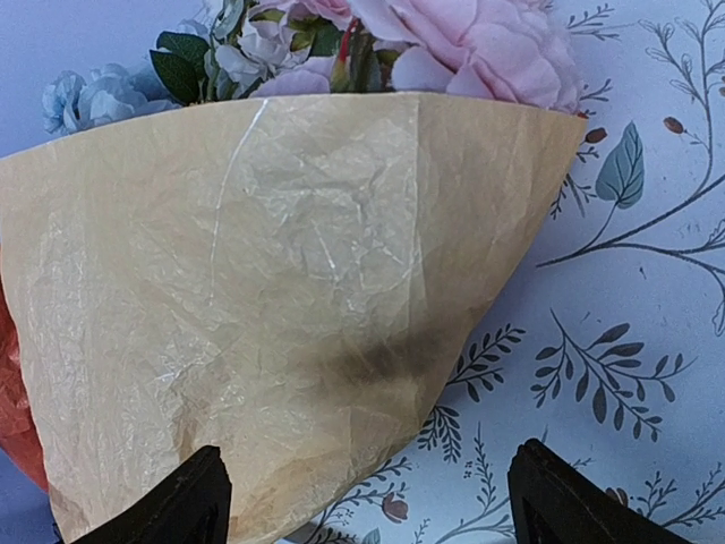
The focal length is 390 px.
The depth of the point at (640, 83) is eleven centimetres.
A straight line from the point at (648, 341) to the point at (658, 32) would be twelve centimetres long.
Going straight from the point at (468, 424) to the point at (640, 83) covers fourteen centimetres.
